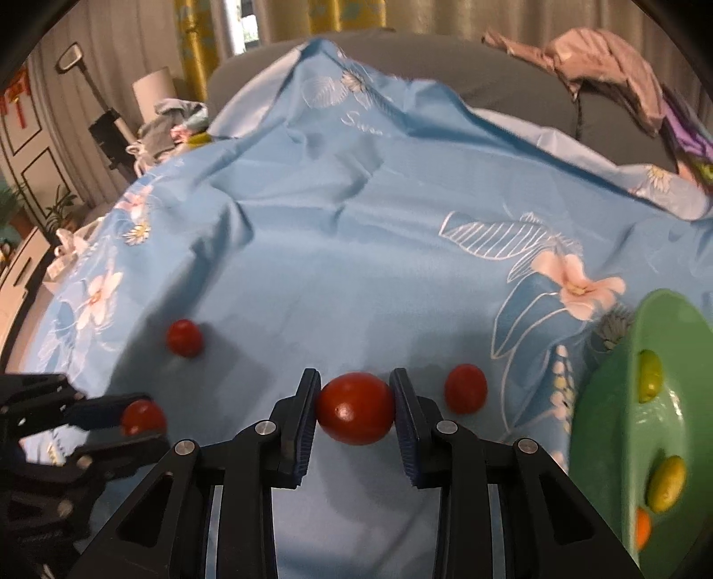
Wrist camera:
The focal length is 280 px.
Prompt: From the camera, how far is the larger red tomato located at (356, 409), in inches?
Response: 3.9 inches.

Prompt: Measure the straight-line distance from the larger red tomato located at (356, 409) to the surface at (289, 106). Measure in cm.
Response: 48.3 centimeters.

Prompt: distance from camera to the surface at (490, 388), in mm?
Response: 154 millimeters.

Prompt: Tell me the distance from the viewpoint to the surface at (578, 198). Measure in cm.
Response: 26.8 centimeters.

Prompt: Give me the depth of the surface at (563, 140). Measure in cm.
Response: 29.1 centimeters.

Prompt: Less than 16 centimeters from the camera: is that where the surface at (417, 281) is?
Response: Nope.

